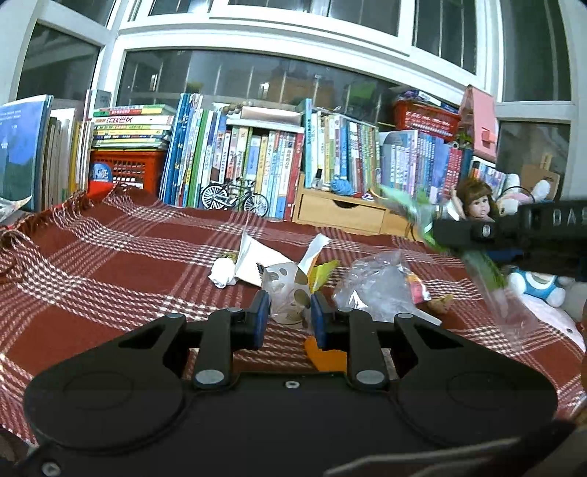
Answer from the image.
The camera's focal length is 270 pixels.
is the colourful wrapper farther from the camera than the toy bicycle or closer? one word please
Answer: closer
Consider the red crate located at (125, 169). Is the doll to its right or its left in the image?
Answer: right
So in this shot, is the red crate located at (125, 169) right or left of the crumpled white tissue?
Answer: left
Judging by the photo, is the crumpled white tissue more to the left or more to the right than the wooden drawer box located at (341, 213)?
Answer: left
